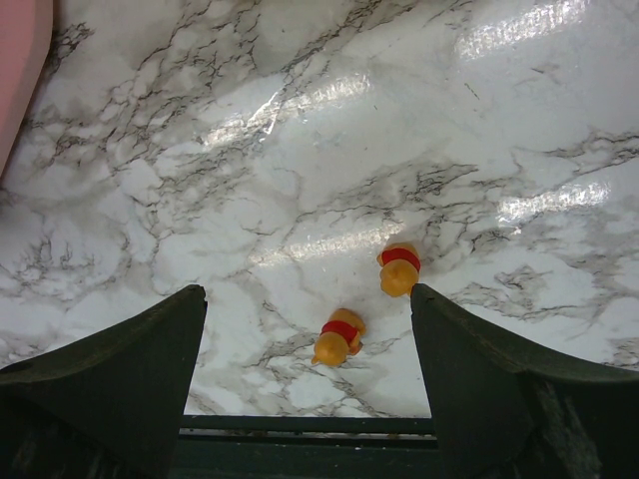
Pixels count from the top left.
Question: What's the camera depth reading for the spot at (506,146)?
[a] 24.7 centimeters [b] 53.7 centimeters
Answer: a

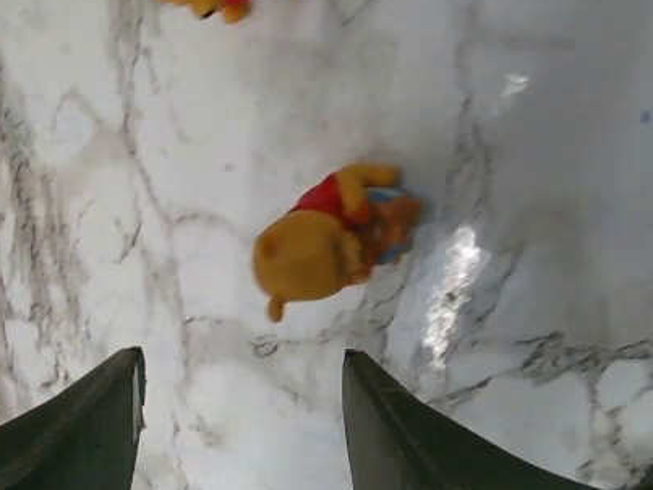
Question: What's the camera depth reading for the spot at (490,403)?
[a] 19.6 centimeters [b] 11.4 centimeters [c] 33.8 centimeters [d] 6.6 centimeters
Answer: a

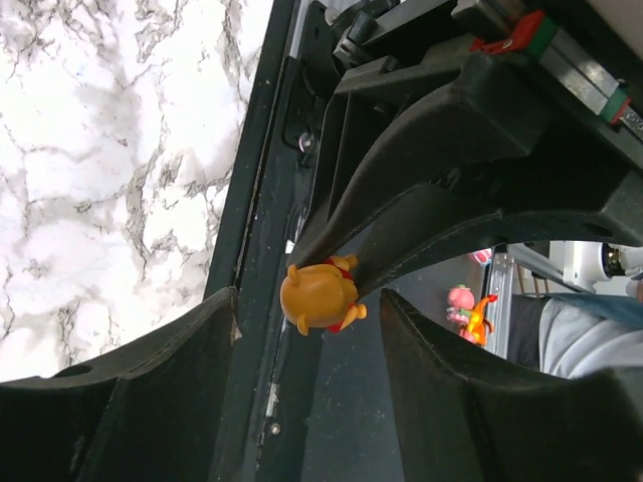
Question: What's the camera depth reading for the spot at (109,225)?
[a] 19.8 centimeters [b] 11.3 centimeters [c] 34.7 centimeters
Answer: c

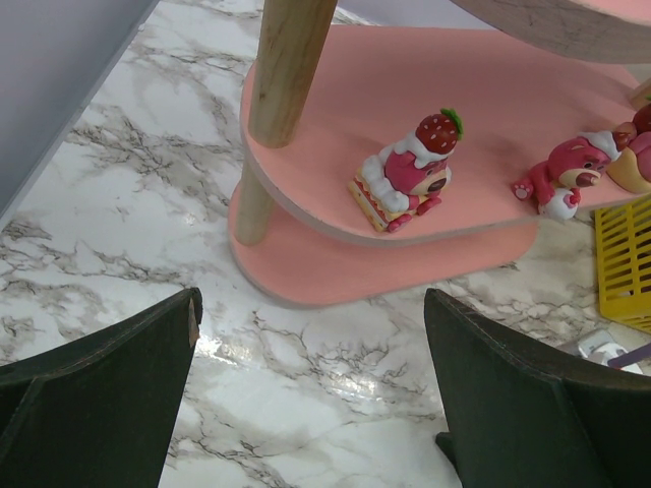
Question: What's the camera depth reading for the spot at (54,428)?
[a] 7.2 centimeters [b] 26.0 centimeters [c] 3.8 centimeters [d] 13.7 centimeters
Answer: a

